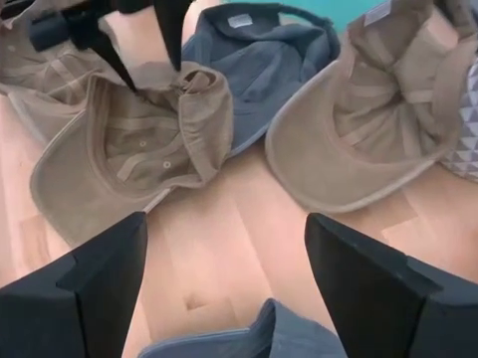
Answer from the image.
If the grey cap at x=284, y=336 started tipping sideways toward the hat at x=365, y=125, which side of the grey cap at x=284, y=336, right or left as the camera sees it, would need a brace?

right

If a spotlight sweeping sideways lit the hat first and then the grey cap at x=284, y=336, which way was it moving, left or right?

left

